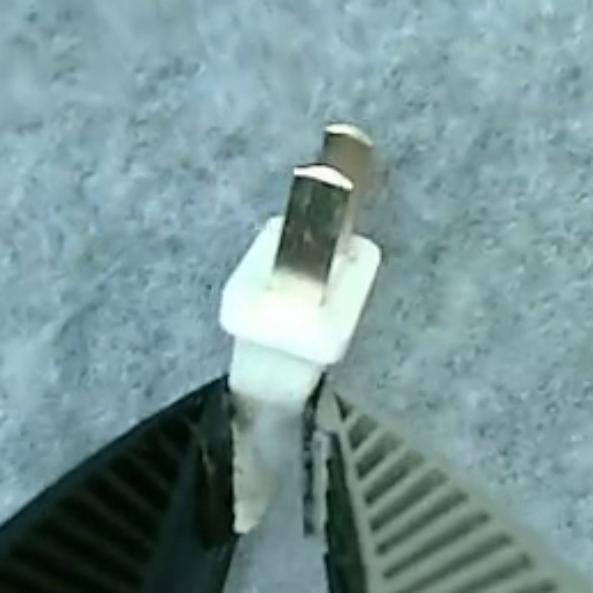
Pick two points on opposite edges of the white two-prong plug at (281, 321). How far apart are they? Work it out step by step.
Real span ≈ 1.5 cm
Edges: (224, 292), (343, 353)
Span in the image = √((343 - 224)² + (353 - 292)²) = 134 px
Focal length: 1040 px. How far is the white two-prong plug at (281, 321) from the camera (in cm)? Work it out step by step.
Distance = focal length × real span / span in the image = 1040 × 1.5 / 134 = 11.6 cm
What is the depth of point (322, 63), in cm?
12.4
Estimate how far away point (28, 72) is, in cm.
10.9
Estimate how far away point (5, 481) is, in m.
0.131
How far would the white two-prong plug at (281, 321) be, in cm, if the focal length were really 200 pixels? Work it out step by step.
Distance = focal length × real span / span in the image = 200 × 1.5 / 134 = 2.2 cm
